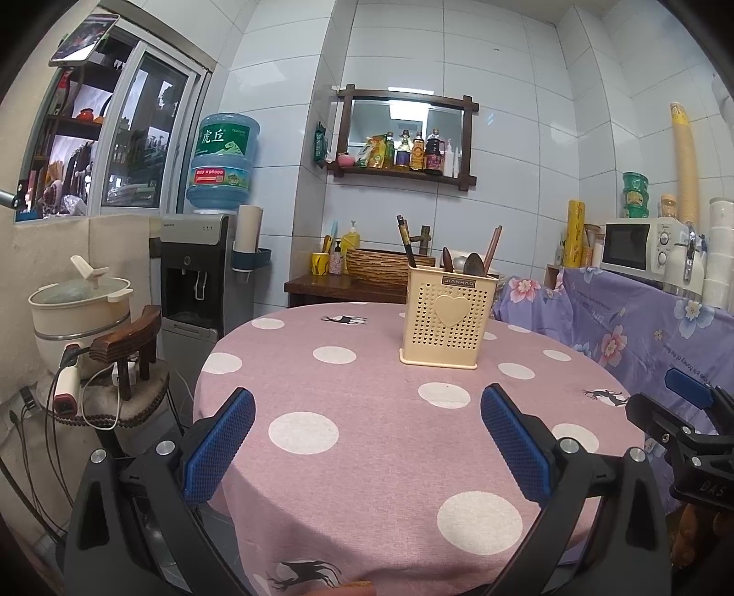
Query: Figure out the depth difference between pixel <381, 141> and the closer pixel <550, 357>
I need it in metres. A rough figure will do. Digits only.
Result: 0.74
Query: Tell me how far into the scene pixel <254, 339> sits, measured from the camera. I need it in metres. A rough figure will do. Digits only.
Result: 0.48
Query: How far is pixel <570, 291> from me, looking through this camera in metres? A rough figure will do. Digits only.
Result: 1.09
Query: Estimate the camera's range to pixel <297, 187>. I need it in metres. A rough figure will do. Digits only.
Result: 1.04
